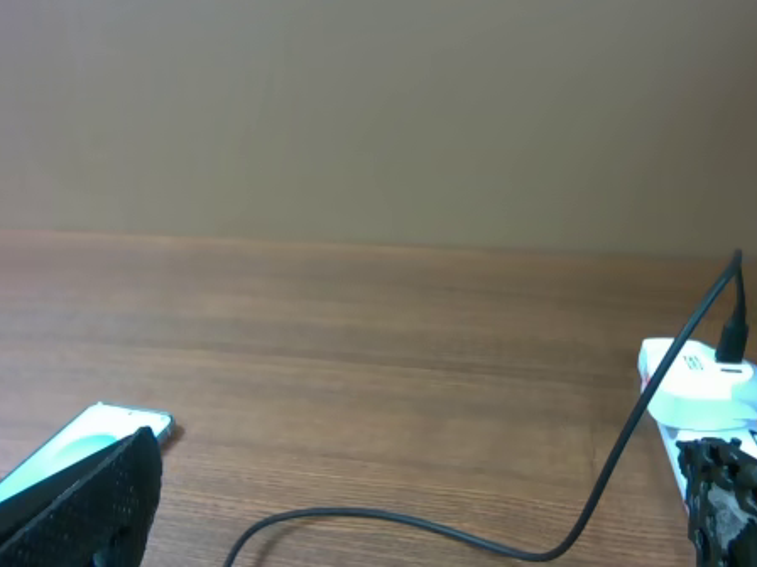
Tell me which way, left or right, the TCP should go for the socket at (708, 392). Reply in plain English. The side of the gripper that the socket at (708, 392) is on is the right.
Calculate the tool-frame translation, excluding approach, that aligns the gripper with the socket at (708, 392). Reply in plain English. To line the gripper up with the socket at (708, 392) in its own frame, it should move 6.4 inches right and 5.1 inches down.
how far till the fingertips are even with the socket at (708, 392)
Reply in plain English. In the pointing direction, the distance still to close between the jaws and the socket at (708, 392) is 7.3 inches.
